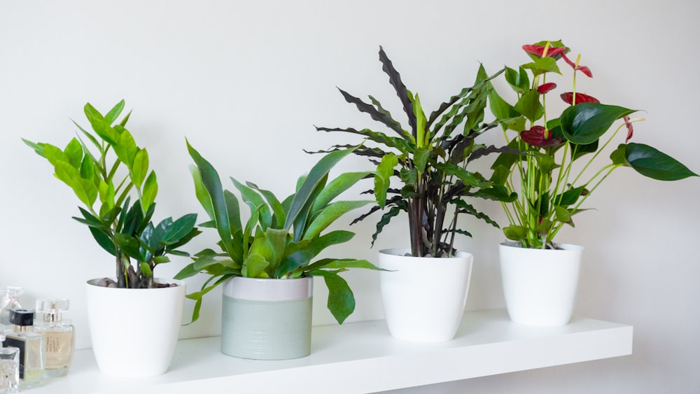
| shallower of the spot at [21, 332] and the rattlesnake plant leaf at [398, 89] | the spot at [21, 332] |
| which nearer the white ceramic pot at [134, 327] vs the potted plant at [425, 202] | the white ceramic pot |
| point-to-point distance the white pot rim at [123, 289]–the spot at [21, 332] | 0.5 feet |
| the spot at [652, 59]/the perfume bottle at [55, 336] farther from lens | the spot at [652, 59] |
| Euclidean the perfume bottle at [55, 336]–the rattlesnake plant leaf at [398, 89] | 2.2 feet |
